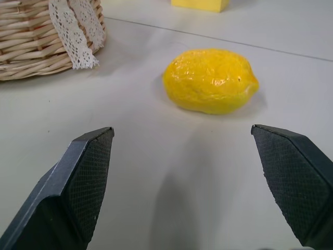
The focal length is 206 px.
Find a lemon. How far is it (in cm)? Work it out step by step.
Location: (211, 80)
Opposite edges: (163, 81), (258, 81)
Size in the image = 258 − 163 = 95 px
Physical size ≈ 7.7 cm
Distance = focal length × physical size ÷ size in the image = 206 × 7.7 ÷ 95 = 16.7 cm
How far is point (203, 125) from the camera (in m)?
0.170
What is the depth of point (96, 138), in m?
0.082
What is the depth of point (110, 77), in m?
0.224
